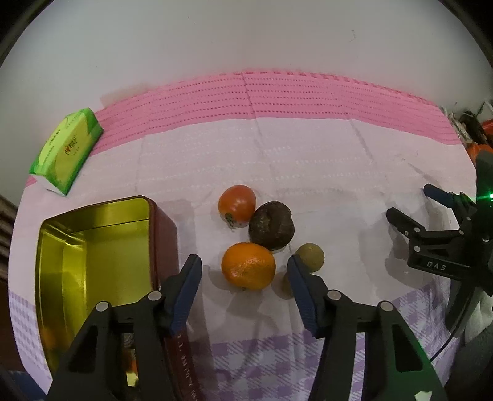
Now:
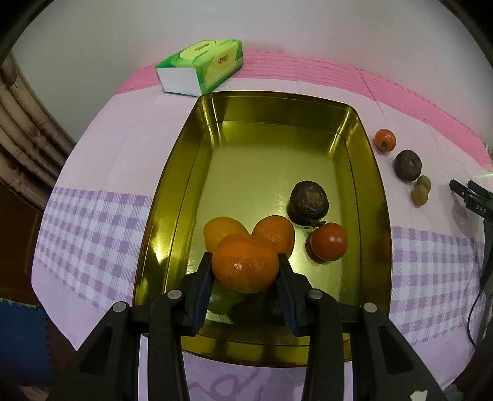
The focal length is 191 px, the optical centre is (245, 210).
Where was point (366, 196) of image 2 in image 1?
hidden
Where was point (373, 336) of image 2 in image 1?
on the gripper
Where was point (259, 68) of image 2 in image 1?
[116, 130]
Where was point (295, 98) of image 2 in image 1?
[94, 209]
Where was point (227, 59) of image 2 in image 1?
[76, 141]
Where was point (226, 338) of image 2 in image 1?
out of view
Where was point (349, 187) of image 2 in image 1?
hidden
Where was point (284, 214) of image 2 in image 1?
hidden
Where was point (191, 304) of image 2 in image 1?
on the gripper
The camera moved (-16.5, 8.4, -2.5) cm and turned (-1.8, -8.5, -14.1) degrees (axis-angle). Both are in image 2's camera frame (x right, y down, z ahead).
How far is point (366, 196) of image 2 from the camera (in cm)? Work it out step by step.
Match in image 1: hidden, so can't triangulate
Depth: about 15.0 cm
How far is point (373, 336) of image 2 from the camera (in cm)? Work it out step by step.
Match in image 1: it moves with the camera, so can't triangulate
Depth: about 4.6 cm
